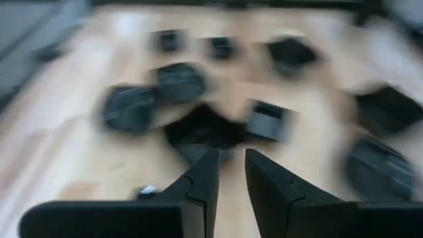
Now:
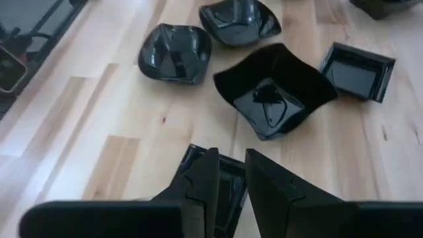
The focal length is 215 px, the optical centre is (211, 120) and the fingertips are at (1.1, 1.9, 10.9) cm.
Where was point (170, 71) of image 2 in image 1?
[124, 123]
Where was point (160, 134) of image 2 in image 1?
[115, 178]
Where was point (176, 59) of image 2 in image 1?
[131, 114]
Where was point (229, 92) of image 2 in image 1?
[173, 139]
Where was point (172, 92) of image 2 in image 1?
[125, 141]
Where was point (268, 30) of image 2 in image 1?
[202, 90]
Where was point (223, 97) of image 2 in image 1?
[169, 143]
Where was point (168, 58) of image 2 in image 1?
[124, 113]
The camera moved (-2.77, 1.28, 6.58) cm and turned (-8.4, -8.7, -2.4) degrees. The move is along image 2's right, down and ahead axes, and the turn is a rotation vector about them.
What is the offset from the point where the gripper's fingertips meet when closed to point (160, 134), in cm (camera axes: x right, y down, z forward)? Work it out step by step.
Match in image 1: (115, 178)
Lens distortion: small
With the camera's turn undone = (115, 178) rotated by (8.4, 8.7, 2.4) degrees = (152, 140)
Shift in x = 152 − 160 = -8 px, too small to triangulate
Depth ≈ 22.4 cm
Right of the camera = (x − centre x) × depth ÷ focal length = (160 − 211) × 22.4 ÷ 215 = -5.3 cm
Down from the camera = (y − centre y) × depth ÷ focal length = (134 − 120) × 22.4 ÷ 215 = 1.5 cm
From the fingertips = (right, down, depth) − fingertips = (-5.3, 1.5, 22.4) − (1.1, 1.9, 10.9) = (-6.4, -0.4, 11.5) cm
Between the fingers? no
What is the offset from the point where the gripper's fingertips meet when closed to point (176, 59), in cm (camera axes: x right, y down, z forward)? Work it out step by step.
Match in image 1: (131, 114)
Lens distortion: small
With the camera's turn undone = (131, 114) rotated by (8.4, 8.7, 2.4) degrees = (166, 80)
Shift in y = 80 − 59 = 21 px
Pixels from centre = 80 − 120 = -40 px
Depth = (focal length × move down − pixels from centre × move ahead) ÷ shift = (215 × 1.28 − (-40) × 6.58) ÷ 21 = (275.2 − (-263.2)) ÷ 21 = 538.4 ÷ 21 = 25.6 cm
Right of the camera = (x − centre x) × depth ÷ focal length = (176 − 211) × 25.6 ÷ 215 = -4.2 cm
Down from the camera = (y − centre y) × depth ÷ focal length = (59 − 120) × 25.6 ÷ 215 = -7.3 cm
From the fingertips = (right, down, depth) − fingertips = (-4.2, -7.3, 25.6) − (1.1, 1.9, 10.9) = (-5.3, -9.2, 14.7) cm
Between the fingers? no
